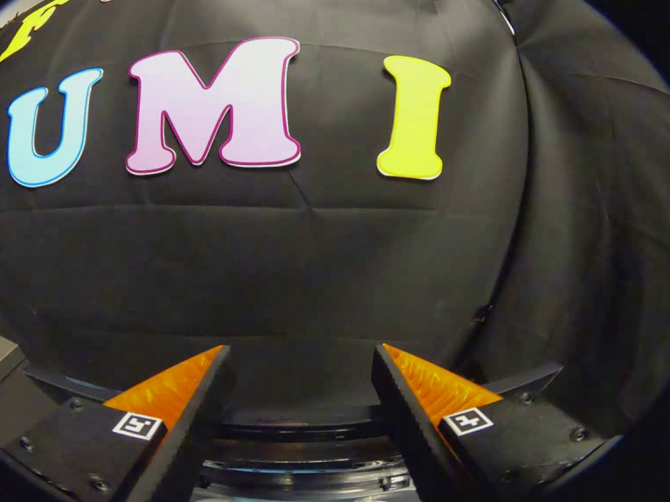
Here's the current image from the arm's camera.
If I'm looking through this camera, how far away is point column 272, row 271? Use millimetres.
~672 millimetres.
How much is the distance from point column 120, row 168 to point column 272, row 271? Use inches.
~19 inches.
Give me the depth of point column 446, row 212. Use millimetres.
~693 millimetres.
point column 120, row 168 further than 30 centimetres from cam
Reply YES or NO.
YES.
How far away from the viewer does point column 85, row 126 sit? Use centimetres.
~43 centimetres.
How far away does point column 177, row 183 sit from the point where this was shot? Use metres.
~0.55 metres.
